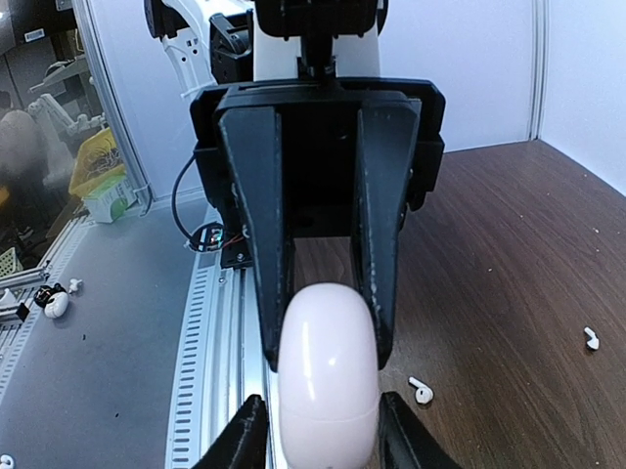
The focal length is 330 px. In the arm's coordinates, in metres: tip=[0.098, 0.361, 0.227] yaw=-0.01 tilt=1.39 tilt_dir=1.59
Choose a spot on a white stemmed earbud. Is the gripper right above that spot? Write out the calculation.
White stemmed earbud: at (424, 395)
Going straight down, the gripper lands at: (323, 409)
Offset right in the image ≈ 0.069 m
Offset up in the image ≈ 0.101 m
Image right, in the arm's axes = (cos(yaw), sin(yaw)) = (cos(-0.01), sin(-0.01)) = (1.000, -0.010)
Image up, in the arm's axes = (-sin(yaw), cos(yaw)) = (0.010, 1.000)
Move = offset right × image right + offset up × image up = 0.069 × (1.000, -0.010) + 0.101 × (0.010, 1.000) = (0.070, 0.100) m
Goal = tip + move = (0.098, 0.361) + (0.070, 0.100) = (0.168, 0.461) m
Length of the move = √(0.070² + 0.100²) = 0.122 m
Lined up (within 0.02 m)? 0.122 ≥ 0.02, so no
